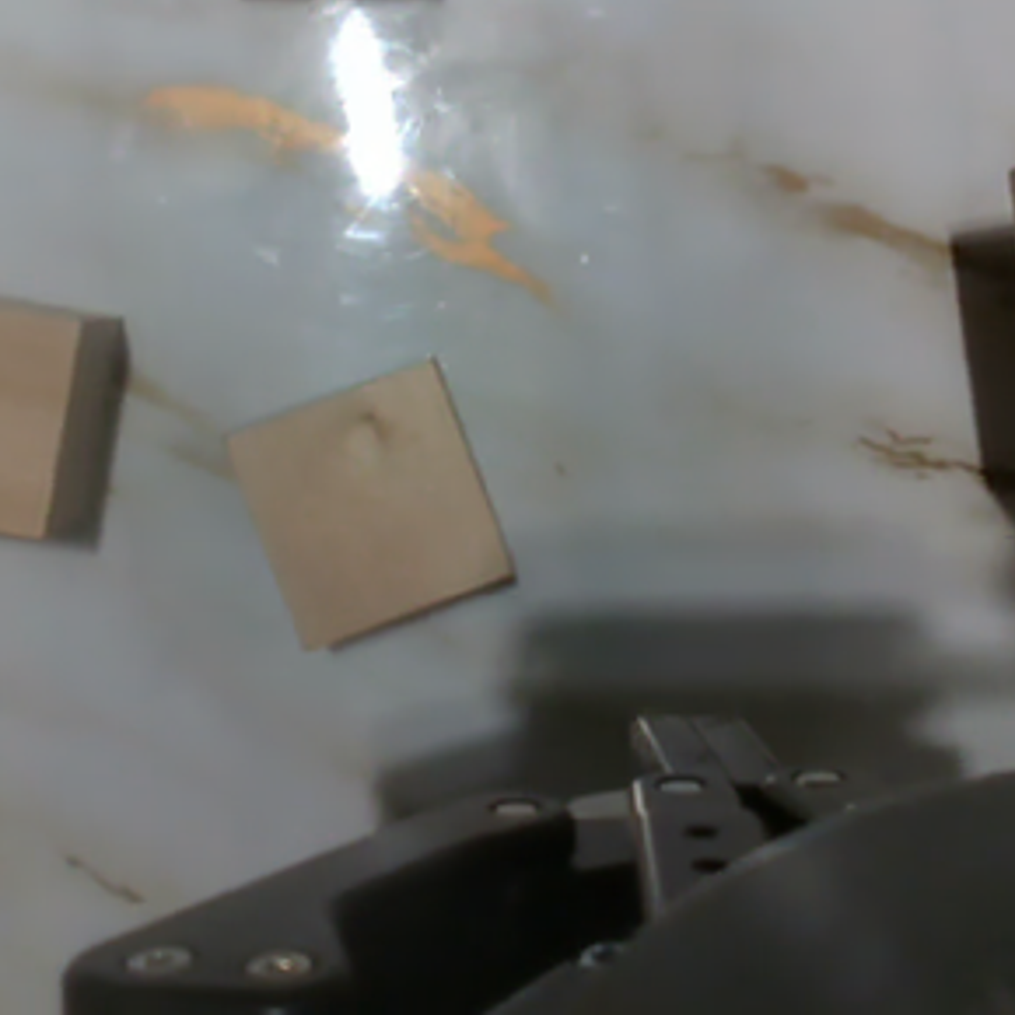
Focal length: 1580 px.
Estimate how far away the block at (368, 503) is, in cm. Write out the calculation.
Real size: about 4.9 cm
Edges: (329, 396), (408, 613)
Apparent size = sqrt((408 - 329)^2 + (613 - 396)^2) = 231 px
Distance from the camera = focal length * real size / apparent size = 1580 * 4.9 / 231 = 33.5 cm
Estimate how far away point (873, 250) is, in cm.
38.2
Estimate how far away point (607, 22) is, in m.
0.381
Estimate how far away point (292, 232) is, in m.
0.384
